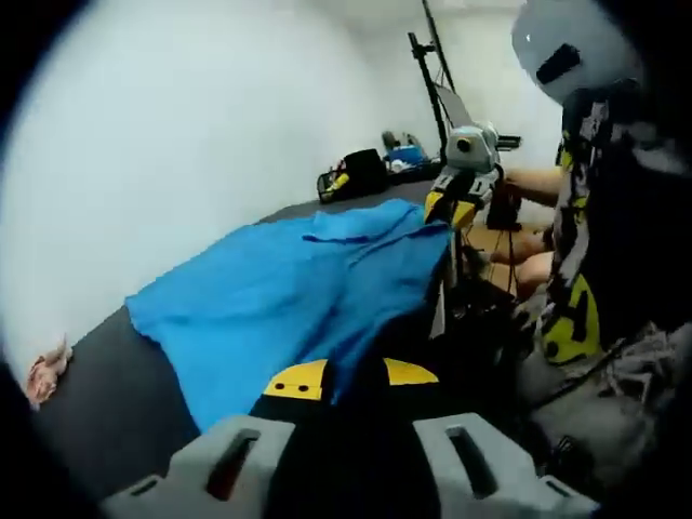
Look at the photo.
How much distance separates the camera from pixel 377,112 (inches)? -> 75.5 in
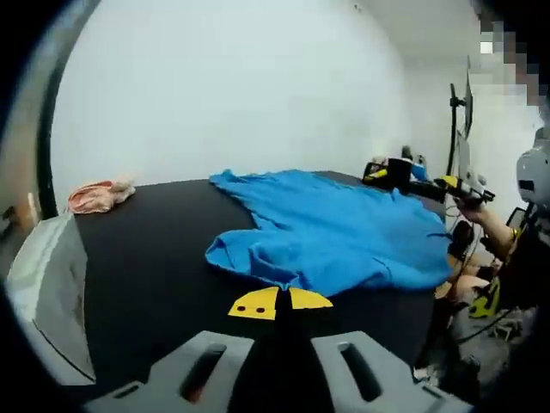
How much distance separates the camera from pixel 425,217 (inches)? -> 13.5 in
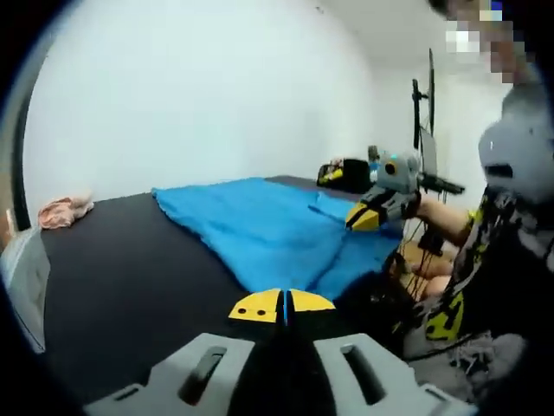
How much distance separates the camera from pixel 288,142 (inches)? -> 39.6 in
